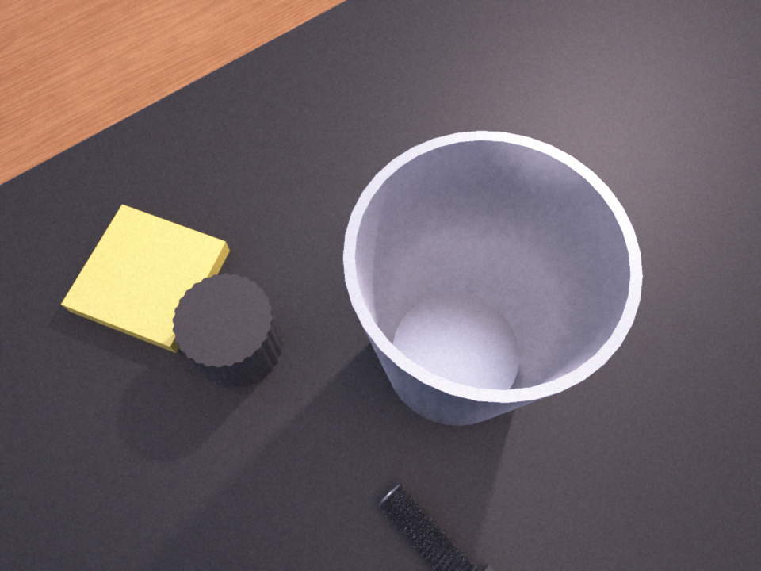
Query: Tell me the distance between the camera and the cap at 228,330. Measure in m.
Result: 0.229 m.
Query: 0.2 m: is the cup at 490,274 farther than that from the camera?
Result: Yep.
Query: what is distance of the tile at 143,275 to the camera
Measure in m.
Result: 0.260 m.
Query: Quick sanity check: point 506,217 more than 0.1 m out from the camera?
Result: Yep.
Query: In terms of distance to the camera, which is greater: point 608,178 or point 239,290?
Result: Point 608,178.
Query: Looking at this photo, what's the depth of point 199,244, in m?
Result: 0.265 m.
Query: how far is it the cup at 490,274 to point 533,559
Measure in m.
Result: 0.101 m.
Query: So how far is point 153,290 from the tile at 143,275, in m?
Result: 0.008 m.
